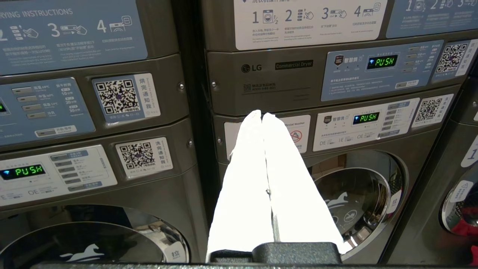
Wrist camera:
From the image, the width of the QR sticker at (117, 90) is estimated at 6.2 centimeters.
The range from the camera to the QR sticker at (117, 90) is 43.0 centimeters.
